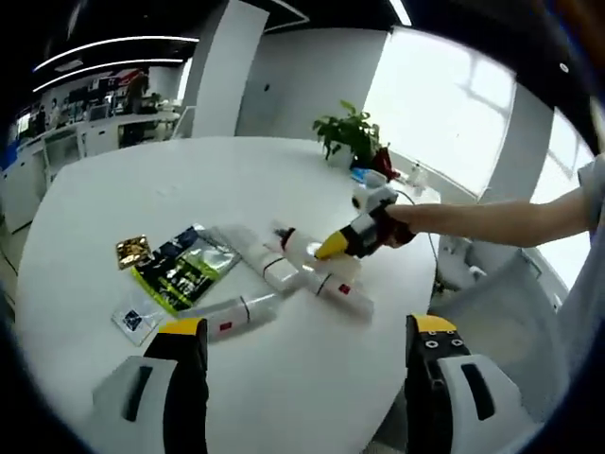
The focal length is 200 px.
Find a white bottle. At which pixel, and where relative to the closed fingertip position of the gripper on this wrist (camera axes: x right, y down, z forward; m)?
[295, 244], offset (-0.015, -0.023, 0.189)

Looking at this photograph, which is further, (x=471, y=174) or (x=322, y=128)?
(x=471, y=174)

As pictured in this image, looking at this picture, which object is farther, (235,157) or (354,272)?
(235,157)

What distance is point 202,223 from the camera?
34.4cm

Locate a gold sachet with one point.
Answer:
(132, 251)

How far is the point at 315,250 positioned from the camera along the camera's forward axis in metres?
0.305

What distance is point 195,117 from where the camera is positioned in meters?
2.060

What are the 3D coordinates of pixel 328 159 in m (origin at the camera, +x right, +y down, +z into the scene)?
(0.113, -0.354, 1.003)

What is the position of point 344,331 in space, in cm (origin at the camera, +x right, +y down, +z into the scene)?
(5.1, 14.1, 24.1)

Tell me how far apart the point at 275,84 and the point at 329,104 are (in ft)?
3.492

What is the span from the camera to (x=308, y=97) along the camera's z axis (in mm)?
2480

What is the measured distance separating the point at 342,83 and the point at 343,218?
8.337 feet

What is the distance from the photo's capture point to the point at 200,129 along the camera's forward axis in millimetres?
2225

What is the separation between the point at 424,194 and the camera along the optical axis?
121.8 centimetres

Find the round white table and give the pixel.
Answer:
(142,189)

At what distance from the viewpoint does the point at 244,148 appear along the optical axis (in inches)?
34.30

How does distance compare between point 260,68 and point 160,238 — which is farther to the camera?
point 260,68

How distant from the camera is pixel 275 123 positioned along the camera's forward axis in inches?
113.77

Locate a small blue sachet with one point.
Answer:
[132,319]

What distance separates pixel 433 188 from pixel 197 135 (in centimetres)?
309.5

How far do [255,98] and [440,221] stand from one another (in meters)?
3.579

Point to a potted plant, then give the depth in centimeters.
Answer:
(350, 132), 88.5 centimeters
